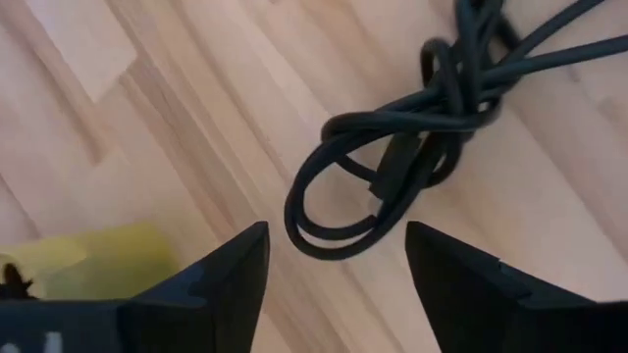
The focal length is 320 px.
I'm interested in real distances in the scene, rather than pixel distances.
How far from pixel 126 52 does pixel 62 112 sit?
0.059 meters

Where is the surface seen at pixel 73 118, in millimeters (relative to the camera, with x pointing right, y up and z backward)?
(-139, 35, -186)

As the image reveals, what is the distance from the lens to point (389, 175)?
0.380 feet

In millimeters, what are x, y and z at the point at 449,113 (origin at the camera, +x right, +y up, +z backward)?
(44, 21, -102)

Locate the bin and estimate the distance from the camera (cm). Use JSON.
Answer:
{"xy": [98, 257], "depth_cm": 13.9}

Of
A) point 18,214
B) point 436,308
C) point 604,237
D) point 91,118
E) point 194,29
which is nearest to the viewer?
point 436,308

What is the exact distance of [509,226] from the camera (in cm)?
12.9

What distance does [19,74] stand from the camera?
0.633ft

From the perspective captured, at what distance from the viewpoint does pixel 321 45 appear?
0.459 ft

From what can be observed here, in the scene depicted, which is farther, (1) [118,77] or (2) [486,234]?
(1) [118,77]

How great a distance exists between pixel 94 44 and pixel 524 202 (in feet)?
0.736

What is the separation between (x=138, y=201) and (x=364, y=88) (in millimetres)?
138

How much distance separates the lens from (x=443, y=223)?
13.6 centimetres

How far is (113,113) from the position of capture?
17.7cm

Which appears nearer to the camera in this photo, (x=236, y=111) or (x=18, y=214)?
(x=236, y=111)

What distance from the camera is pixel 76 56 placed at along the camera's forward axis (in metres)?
0.179

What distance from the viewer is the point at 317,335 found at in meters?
0.160

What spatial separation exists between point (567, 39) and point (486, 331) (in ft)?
0.361
